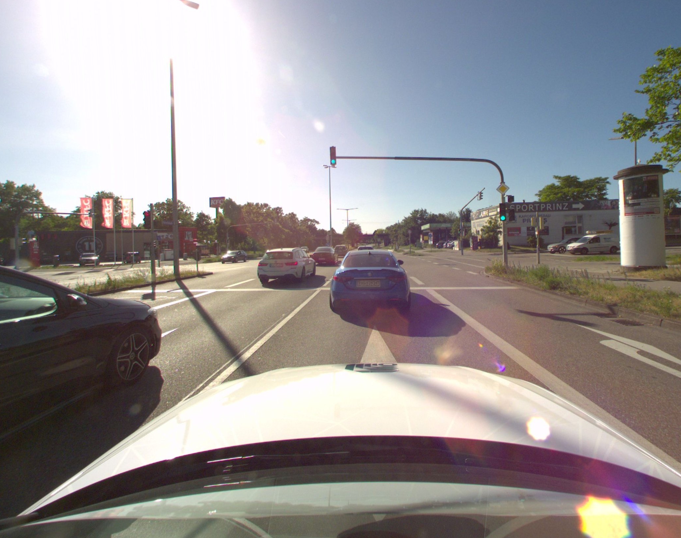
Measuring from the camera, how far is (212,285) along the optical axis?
13604 mm

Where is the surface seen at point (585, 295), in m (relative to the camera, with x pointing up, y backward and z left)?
(-0.69, -7.89, -6.38)

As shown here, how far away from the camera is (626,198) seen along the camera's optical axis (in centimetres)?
1167

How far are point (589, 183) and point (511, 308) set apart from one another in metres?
72.7

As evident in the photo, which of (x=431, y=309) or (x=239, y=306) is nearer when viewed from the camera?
(x=431, y=309)

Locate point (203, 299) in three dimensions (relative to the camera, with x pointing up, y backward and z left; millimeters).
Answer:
(-846, -9962, 4015)

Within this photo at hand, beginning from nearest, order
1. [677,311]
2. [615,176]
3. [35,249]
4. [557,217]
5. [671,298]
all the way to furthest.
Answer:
[677,311], [671,298], [615,176], [557,217], [35,249]

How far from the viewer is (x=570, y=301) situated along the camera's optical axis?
316 inches

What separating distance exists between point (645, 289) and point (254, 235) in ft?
236

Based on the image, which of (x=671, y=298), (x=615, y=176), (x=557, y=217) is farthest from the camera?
(x=557, y=217)

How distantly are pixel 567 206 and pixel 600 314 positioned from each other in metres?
44.8

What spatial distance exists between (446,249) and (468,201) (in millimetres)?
20524

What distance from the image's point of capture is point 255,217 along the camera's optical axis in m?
75.0

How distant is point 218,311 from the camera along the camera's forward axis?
8032 millimetres

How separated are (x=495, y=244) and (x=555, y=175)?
36.7 meters

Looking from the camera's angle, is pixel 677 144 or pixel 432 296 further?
pixel 677 144

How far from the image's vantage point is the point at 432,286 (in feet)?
37.4

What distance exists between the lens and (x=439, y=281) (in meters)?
12.7

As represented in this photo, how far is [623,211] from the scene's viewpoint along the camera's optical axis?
11871mm

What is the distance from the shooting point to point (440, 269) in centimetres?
1896

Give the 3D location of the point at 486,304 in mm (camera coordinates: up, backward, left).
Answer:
(-875, -7877, -3700)

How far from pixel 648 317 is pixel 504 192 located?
30.9 feet

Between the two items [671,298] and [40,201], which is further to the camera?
[40,201]
